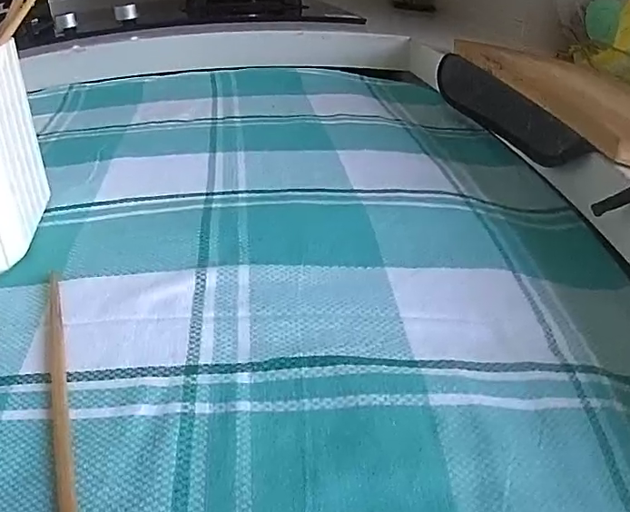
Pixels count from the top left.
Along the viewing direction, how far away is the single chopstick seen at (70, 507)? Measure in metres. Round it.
0.16
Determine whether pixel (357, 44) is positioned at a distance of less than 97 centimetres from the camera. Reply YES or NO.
YES
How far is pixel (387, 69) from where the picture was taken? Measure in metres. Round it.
0.71
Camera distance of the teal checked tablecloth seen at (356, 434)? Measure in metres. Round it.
0.20
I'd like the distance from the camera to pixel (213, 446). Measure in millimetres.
194
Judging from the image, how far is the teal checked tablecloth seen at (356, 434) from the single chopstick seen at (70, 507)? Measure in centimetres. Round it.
11
